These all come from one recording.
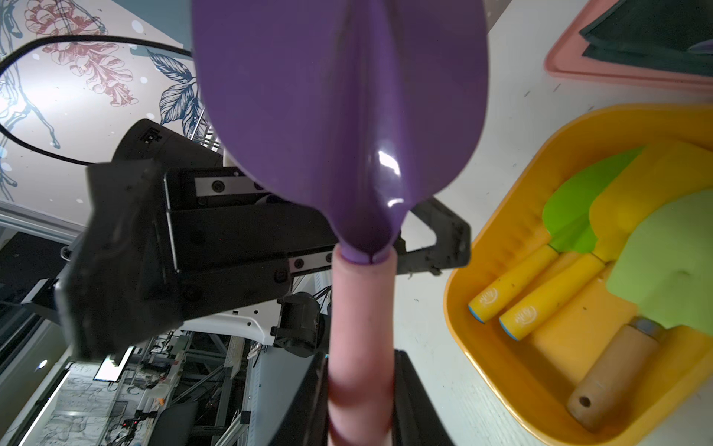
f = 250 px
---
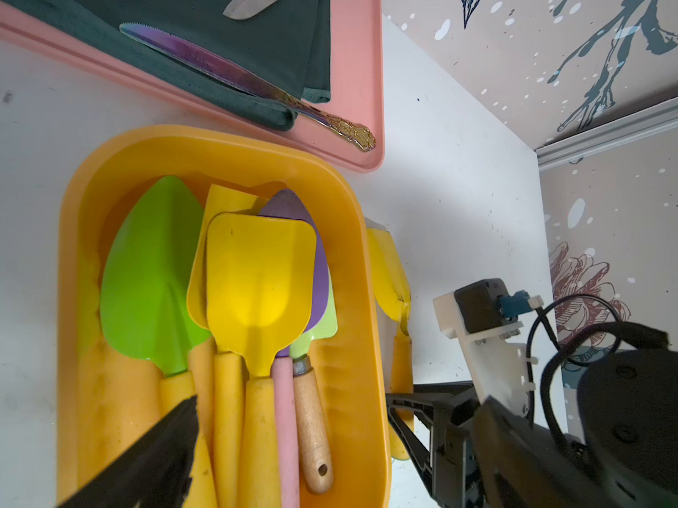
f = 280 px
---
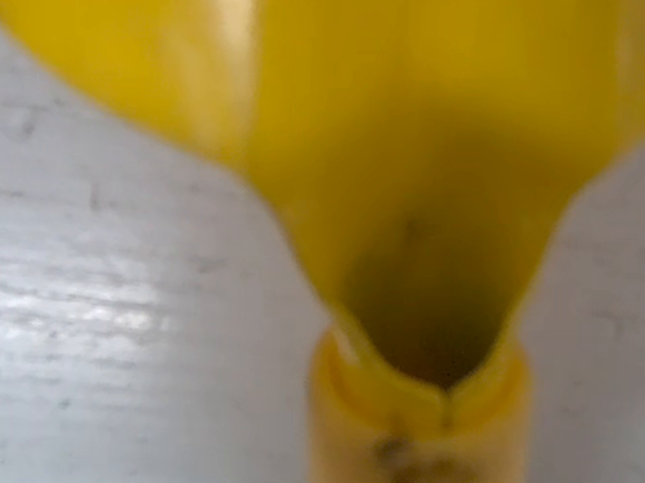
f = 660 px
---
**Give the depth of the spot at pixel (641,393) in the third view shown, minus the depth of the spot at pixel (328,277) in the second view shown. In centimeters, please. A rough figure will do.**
-13 cm

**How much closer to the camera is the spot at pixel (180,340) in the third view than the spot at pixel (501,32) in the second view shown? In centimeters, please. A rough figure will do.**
36 cm

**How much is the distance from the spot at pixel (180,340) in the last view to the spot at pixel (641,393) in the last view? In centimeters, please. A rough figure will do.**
6 cm

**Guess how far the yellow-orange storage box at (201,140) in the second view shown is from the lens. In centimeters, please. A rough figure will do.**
15 cm

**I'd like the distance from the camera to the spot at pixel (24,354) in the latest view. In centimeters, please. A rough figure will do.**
8 cm

